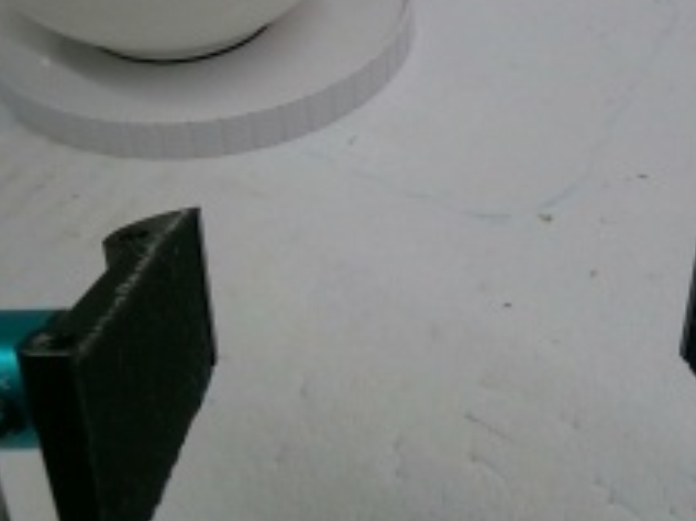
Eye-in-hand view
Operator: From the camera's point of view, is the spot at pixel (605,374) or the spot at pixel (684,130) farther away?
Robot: The spot at pixel (684,130).
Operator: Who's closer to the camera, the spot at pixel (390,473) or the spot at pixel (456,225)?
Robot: The spot at pixel (390,473).
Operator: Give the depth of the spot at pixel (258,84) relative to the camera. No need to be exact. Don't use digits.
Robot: Twenty-five centimetres.
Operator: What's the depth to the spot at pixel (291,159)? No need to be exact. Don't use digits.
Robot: Twenty-four centimetres.
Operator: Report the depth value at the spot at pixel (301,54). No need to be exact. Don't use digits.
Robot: Twenty-six centimetres.
